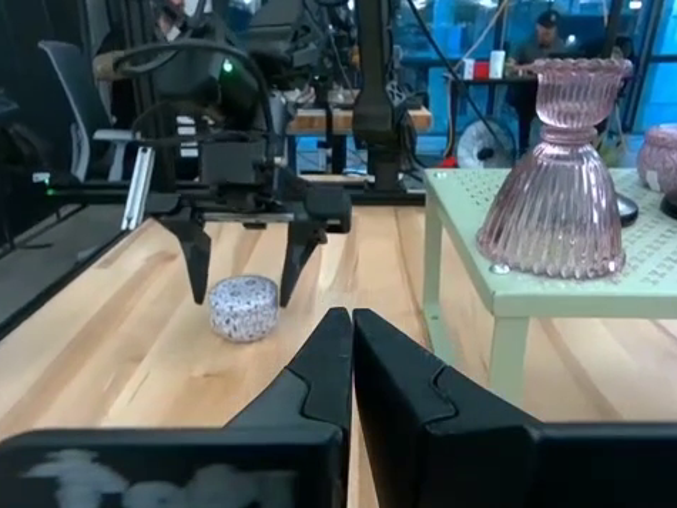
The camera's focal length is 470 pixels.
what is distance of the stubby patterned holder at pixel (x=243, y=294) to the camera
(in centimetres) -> Roughly 39.7 centimetres.
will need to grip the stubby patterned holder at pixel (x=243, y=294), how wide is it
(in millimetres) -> I'd put it at 58 millimetres.
